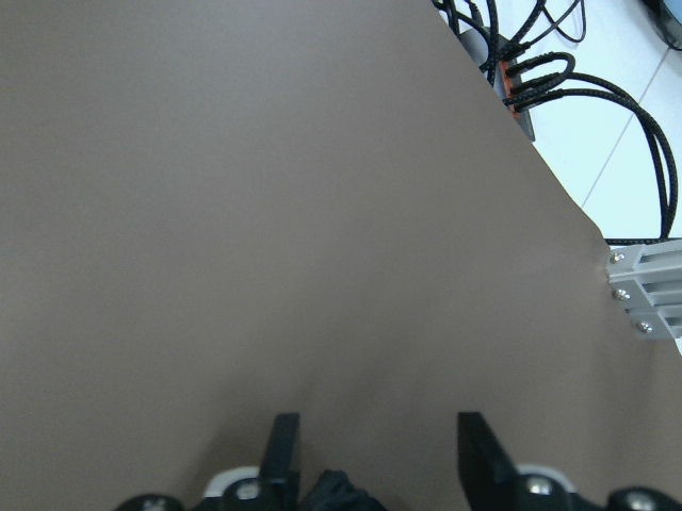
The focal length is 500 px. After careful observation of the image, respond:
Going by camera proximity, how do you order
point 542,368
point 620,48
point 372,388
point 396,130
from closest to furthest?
point 372,388 < point 396,130 < point 542,368 < point 620,48

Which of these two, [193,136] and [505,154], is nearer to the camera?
[193,136]

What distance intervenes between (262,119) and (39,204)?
10.2 cm

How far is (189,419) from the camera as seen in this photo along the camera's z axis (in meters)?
0.186

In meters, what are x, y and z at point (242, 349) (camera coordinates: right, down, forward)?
(-0.040, 0.037, 0.203)

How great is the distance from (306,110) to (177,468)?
17.0 centimetres

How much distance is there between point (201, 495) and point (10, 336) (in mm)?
87

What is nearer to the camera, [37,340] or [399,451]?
[37,340]

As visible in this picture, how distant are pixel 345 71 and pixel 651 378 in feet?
0.986

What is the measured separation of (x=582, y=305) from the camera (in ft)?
1.074

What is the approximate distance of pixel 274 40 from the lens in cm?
24.3

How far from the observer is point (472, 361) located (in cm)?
27.2

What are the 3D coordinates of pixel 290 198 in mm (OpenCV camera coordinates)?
(-24, -28, 233)

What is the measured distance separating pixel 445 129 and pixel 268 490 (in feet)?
0.765

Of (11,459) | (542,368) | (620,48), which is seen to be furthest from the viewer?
(620,48)

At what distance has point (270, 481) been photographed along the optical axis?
0.115 meters

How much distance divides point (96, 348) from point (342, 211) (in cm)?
12.6

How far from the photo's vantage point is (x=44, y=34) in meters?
0.191

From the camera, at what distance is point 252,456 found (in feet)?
0.640

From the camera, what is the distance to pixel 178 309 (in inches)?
7.60

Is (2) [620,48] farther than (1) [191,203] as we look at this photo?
Yes

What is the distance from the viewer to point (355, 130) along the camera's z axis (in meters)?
0.259

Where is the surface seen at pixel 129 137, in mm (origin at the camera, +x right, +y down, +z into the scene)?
(-86, -49, 201)
